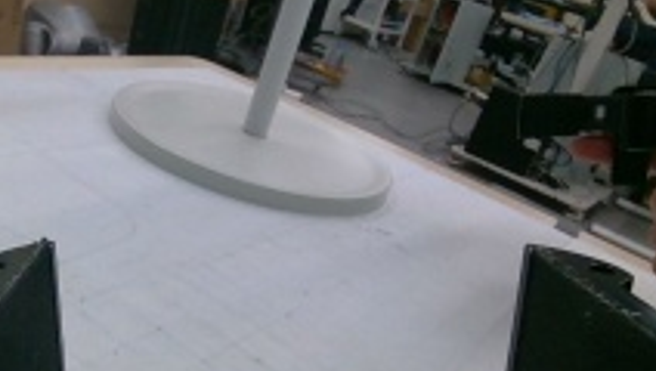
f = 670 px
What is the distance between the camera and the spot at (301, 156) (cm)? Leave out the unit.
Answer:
50.0
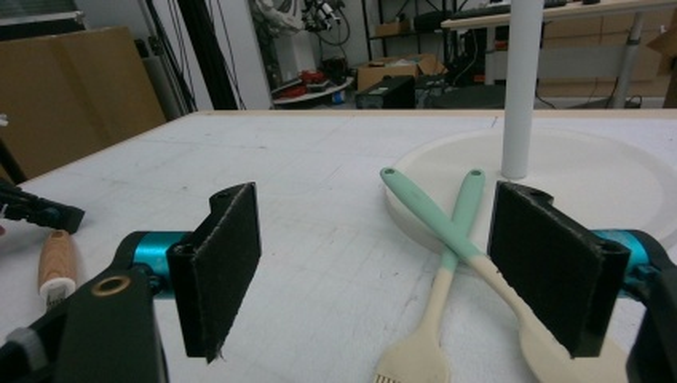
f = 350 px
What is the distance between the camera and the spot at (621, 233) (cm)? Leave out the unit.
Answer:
7.6
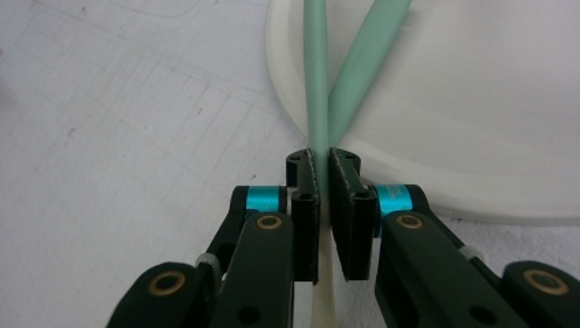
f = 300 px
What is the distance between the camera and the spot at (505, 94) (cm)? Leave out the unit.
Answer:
10.1
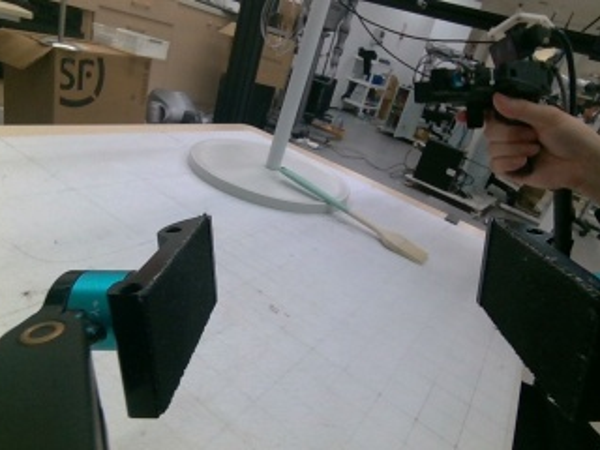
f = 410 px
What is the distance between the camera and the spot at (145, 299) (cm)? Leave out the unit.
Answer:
6.5
